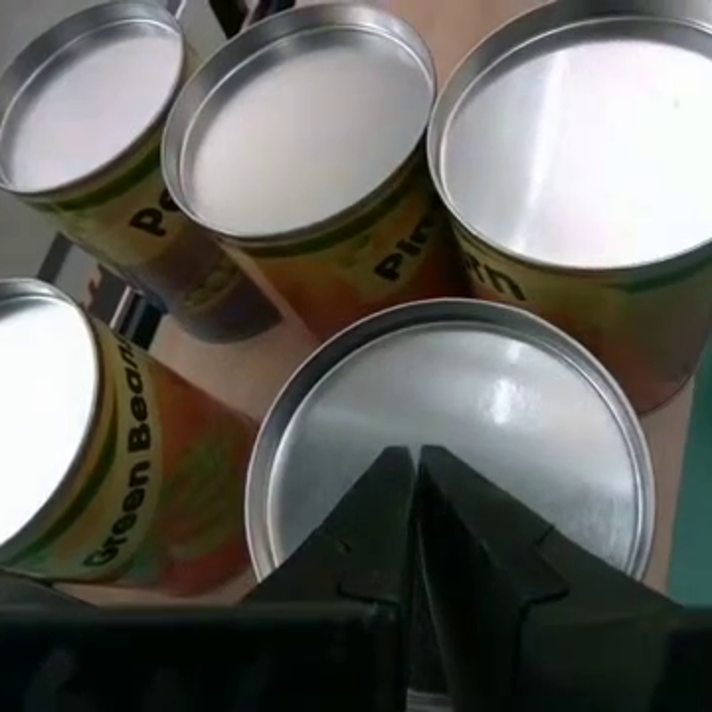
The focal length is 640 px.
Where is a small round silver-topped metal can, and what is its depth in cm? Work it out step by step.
Location: (455, 374)
Endpoints: (258, 438), (643, 438)
Span in pixels = 643 - 258 = 385 px
True span ≈ 6.9 cm
Depth = focal length · true span / span in pixels = 640 · 6.9 / 385 = 11.5 cm
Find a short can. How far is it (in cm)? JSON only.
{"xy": [46, 463], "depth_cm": 12.8}
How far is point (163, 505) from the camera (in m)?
0.16
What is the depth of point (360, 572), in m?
0.06
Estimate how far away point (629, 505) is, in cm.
10.6
